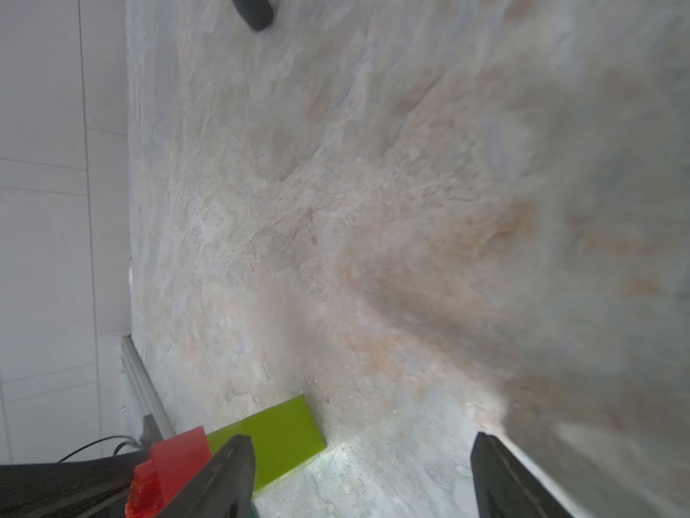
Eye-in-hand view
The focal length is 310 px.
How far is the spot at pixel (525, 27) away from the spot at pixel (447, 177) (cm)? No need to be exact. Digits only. 5
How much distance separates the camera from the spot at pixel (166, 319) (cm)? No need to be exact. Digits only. 40
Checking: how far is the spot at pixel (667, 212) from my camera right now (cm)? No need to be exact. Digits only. 7
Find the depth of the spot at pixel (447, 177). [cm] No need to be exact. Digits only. 11
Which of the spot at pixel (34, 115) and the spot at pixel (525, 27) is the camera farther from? spot at pixel (34, 115)
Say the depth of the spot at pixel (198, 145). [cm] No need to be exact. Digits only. 29
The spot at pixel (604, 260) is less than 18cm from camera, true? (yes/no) yes
